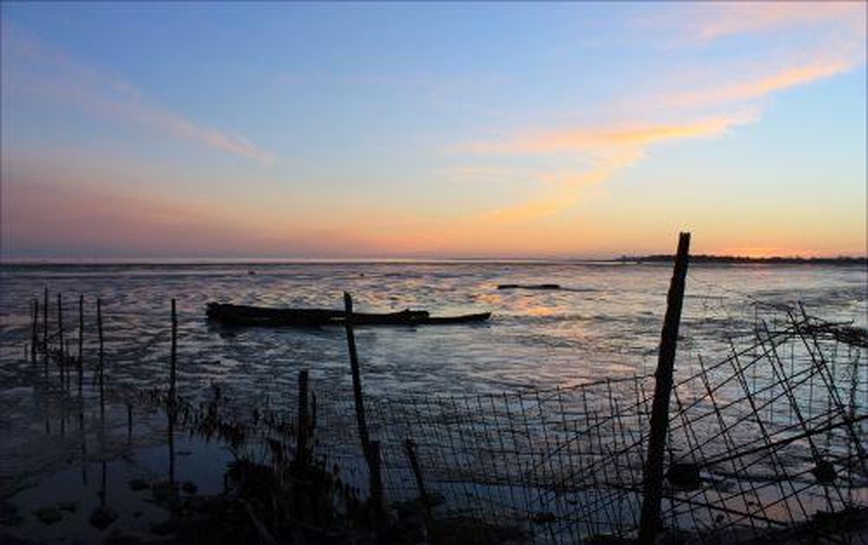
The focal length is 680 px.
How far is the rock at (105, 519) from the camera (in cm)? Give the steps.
Edges: (89, 518), (117, 518)
Real size ≈ 37.6 cm
Size in the image = 117 − 89 = 28 px
Depth = focal length × real size ÷ size in the image = 680 × 37.6 ÷ 28 = 913.1 cm
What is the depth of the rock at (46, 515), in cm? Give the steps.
Edges: (36, 517), (61, 514)
Real size ≈ 34.1 cm
Size in the image = √((61 − 36)² + (517 − 514)²) = 25 px
Depth = focal length × real size ÷ size in the image = 680 × 34.1 ÷ 25 = 927.5 cm
